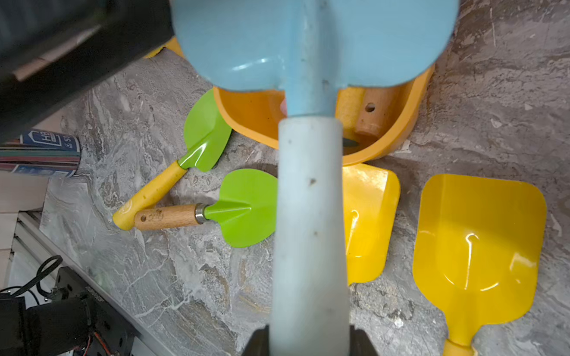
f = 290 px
[request] Find the distance between point (362, 199) and the camera. [cm] Roughly is fine. Use a full sentence.
[reply] Point (362, 199) has a depth from the camera of 22 centimeters.
[request] What distance separates point (205, 88) from the camera? [cm] Roughly is fine. Use a full sentence.
[reply] The range from the camera to point (205, 88) is 35 centimeters.
[request] Point (219, 270) and point (358, 258): which is further from the camera? Use a full sentence.
[reply] Between point (219, 270) and point (358, 258), the more distant from the lens is point (219, 270).
[request] Which has the larger distance to the camera, point (266, 39) or point (569, 130)? Use a full sentence.
[reply] Comparing point (569, 130) and point (266, 39), the more distant object is point (569, 130).
